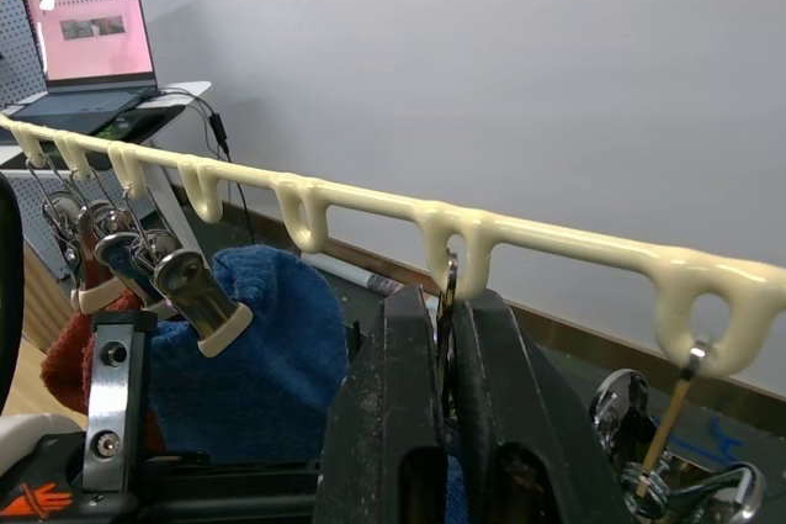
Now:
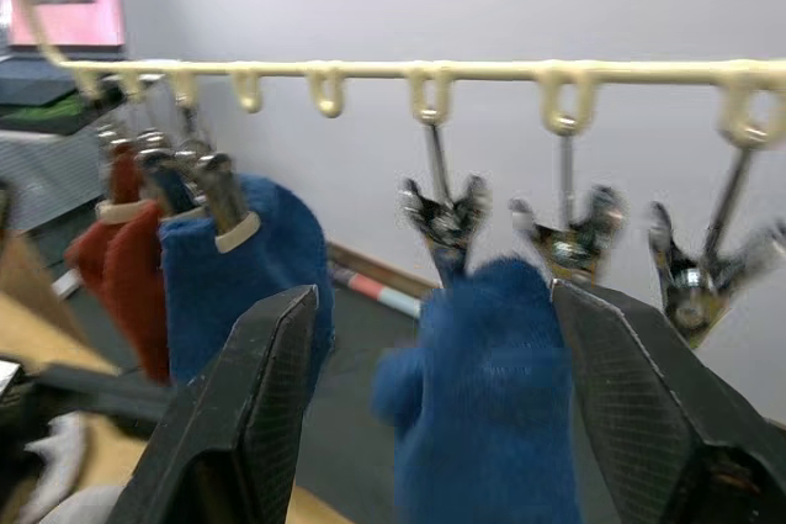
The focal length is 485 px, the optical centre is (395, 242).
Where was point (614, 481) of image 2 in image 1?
on the gripper
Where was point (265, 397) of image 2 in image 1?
on the gripper
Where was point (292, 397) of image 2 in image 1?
on the gripper
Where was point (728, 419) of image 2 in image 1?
on the gripper
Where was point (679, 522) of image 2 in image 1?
on the gripper
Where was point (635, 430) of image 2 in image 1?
on the gripper
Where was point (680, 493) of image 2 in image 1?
on the gripper
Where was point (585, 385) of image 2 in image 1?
on the gripper
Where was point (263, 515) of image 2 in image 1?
on the gripper
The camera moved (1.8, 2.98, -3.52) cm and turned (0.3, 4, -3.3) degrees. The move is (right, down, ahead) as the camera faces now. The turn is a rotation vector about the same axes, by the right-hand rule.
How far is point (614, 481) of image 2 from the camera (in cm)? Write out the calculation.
Same point in image 1: it moves with the camera, so can't triangulate
Estimated depth ≈ 7.5 cm
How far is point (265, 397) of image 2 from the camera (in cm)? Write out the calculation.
Same point in image 1: it moves with the camera, so can't triangulate
Estimated depth ≈ 6.7 cm
